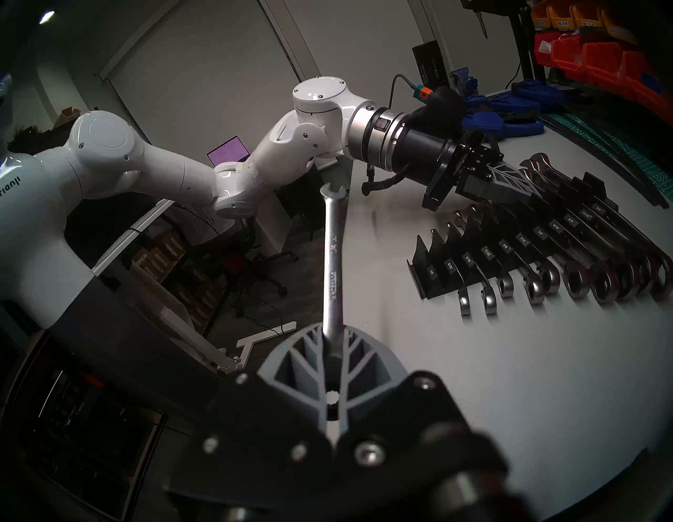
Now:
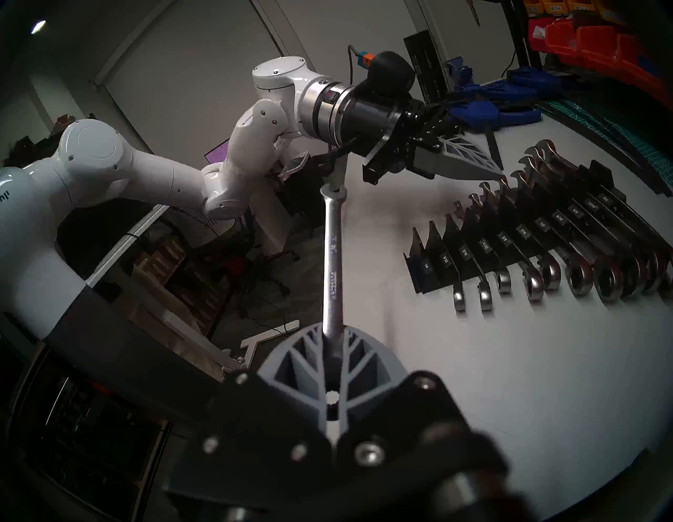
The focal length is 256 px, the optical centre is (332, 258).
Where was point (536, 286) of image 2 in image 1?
[537, 291]
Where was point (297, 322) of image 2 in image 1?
[294, 323]
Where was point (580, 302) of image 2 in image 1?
[578, 305]
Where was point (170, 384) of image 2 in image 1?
[172, 378]
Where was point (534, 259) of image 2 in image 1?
[534, 265]
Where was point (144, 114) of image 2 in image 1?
[149, 110]
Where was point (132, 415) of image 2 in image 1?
[125, 410]
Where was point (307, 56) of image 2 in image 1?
[314, 60]
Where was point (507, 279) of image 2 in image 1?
[509, 284]
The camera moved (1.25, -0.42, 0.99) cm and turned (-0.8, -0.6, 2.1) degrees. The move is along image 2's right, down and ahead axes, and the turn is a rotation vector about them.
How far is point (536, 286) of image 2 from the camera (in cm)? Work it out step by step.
Match in image 1: (537, 291)
Lens distortion: too large to triangulate
Depth ~ 18.0 cm
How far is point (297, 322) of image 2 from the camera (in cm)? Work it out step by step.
Match in image 1: (294, 323)
Lens distortion: small
With the camera's turn undone = (294, 323) rotated by (0.8, 0.6, -2.1) degrees = (299, 320)
Parallax in x = 299 - 297 = 2 px, too small to triangulate
Depth ~ 161.0 cm
